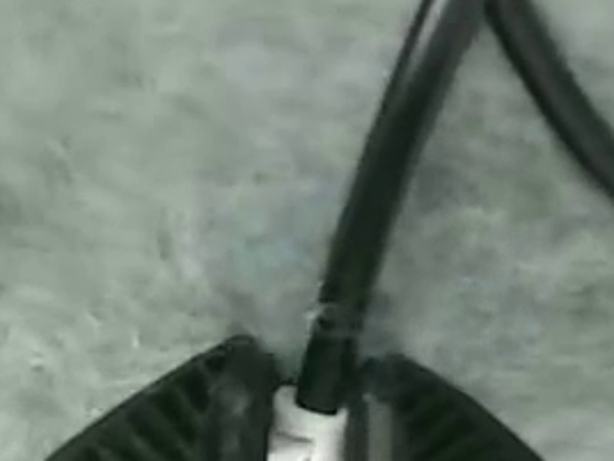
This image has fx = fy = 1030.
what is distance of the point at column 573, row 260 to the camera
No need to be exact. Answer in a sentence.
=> The point at column 573, row 260 lies at roughly 4 inches from the camera.
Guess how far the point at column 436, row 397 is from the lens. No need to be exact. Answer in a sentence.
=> By my estimate, the point at column 436, row 397 is 4 inches from the camera.
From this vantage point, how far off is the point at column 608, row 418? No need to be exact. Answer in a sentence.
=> From the viewpoint of this photo, the point at column 608, row 418 is 5 inches away.
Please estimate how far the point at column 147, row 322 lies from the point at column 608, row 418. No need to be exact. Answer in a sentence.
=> The distance of the point at column 147, row 322 from the point at column 608, row 418 is about 2 inches.
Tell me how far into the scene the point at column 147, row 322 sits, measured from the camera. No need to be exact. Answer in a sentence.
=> The distance between the camera and the point at column 147, row 322 comes out to 5 inches.
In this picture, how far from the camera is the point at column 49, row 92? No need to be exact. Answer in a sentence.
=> By my estimate, the point at column 49, row 92 is 4 inches from the camera.
